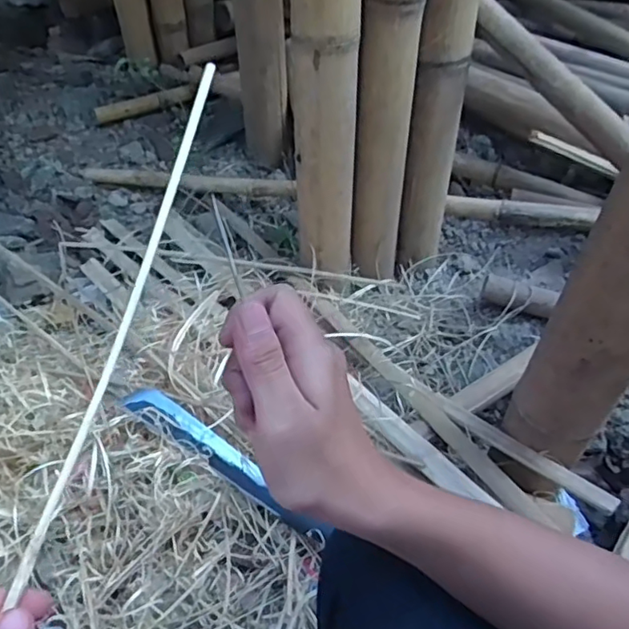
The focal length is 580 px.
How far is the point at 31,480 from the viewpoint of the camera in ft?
2.330

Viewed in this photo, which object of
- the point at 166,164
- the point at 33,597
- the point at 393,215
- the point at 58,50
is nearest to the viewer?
the point at 33,597

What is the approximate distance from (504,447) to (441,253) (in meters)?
0.573

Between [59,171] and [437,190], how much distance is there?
0.832 metres

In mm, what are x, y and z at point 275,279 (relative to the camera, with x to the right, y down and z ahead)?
(-65, -56, 976)

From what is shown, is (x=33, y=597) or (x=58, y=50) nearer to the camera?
(x=33, y=597)

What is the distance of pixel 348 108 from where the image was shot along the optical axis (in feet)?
2.680

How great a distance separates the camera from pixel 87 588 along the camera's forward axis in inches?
25.44

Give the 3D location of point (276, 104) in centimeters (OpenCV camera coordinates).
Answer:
(-7.8, -42.6, 125.0)

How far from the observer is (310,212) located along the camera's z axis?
35.72 inches

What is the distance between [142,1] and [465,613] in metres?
1.612

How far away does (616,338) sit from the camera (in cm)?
54.9

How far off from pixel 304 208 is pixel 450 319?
0.304 m

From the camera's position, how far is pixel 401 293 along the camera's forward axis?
106.2 centimetres

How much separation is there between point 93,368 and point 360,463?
0.628 m

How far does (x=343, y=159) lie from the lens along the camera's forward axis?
859mm

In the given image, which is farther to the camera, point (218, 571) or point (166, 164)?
point (166, 164)

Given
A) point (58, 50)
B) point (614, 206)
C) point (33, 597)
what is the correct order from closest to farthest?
point (33, 597) < point (614, 206) < point (58, 50)

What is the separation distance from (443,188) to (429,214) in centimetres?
4.9

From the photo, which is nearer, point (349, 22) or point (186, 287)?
point (349, 22)

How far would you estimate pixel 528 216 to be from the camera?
1055 millimetres

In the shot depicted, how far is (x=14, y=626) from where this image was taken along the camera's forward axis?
8.69 inches

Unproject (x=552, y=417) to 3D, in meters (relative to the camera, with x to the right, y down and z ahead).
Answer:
(0.262, 0.115, 0.636)
